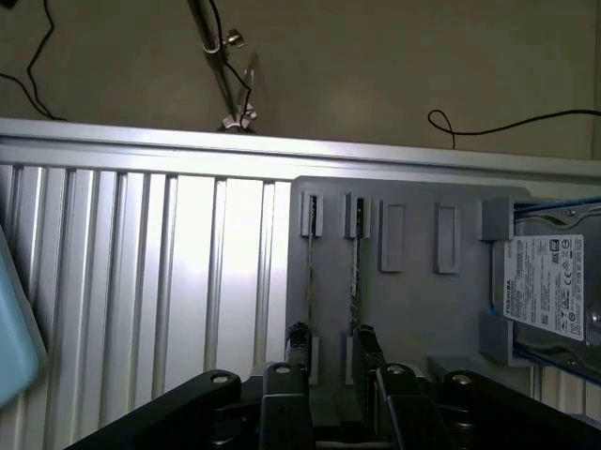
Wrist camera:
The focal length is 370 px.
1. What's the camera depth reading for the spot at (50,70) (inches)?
44 inches
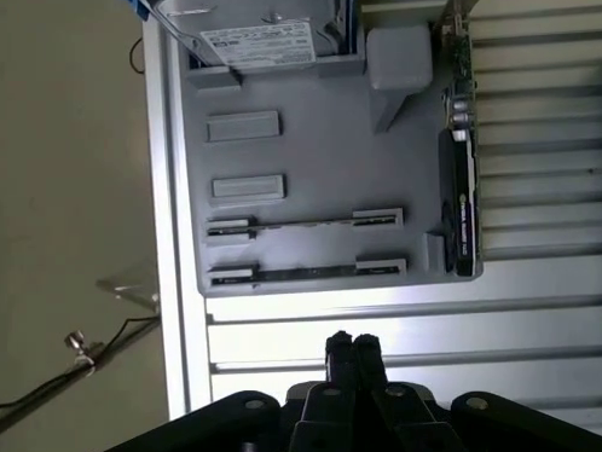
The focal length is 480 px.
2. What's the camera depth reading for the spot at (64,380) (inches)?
21 inches
